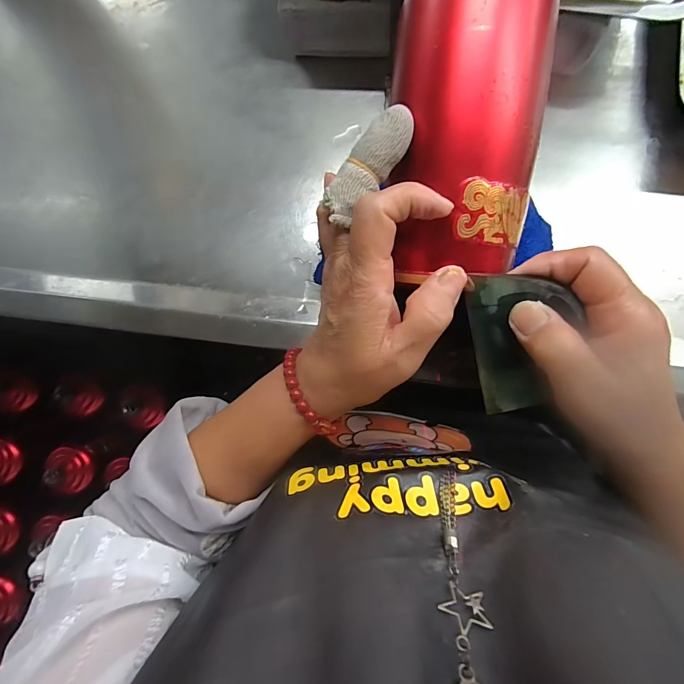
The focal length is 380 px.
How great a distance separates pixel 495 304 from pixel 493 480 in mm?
98

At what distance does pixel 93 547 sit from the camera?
23.9cm

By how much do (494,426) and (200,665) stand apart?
27.7 centimetres

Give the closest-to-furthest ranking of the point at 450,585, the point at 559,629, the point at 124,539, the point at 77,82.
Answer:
the point at 559,629, the point at 450,585, the point at 124,539, the point at 77,82

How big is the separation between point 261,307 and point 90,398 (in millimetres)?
413

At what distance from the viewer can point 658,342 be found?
174 millimetres

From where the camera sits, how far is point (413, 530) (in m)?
0.19

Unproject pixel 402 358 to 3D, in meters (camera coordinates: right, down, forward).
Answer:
(0.031, 0.009, 0.195)

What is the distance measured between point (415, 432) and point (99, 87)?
0.57m

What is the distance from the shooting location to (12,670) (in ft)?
0.53

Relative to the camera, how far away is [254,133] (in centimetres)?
34.1

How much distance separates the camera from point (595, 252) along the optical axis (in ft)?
0.59

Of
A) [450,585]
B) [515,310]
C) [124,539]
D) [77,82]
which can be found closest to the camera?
[450,585]

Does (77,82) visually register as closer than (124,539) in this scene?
No

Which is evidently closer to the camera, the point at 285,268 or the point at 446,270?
the point at 446,270

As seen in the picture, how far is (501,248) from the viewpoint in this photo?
0.21 metres

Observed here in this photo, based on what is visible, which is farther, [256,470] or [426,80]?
[256,470]

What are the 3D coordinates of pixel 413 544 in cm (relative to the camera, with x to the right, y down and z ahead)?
(3.4, 9.8, 18.4)

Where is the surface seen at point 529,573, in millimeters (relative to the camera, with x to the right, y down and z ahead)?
(78, 97, 159)

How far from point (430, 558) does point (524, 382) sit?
11.0 cm

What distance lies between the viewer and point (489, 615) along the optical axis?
0.16 meters

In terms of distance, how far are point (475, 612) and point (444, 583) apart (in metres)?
0.02

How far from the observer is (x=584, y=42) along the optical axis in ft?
0.92
